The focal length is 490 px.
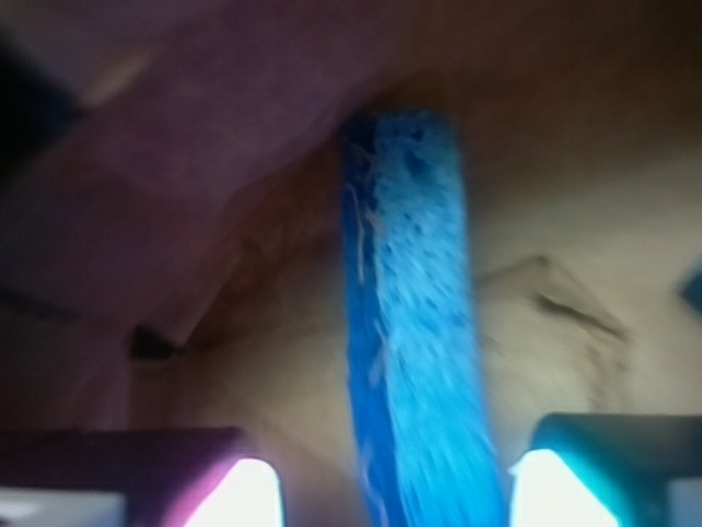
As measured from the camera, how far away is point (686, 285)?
0.308 feet

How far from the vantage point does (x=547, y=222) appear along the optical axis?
111mm

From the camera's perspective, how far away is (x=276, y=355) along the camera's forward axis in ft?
0.366

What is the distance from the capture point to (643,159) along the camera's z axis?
109mm

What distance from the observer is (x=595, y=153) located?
0.112 metres

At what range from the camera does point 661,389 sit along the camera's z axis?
0.301ft

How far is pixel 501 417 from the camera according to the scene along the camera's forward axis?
9.9cm

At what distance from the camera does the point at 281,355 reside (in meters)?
0.111
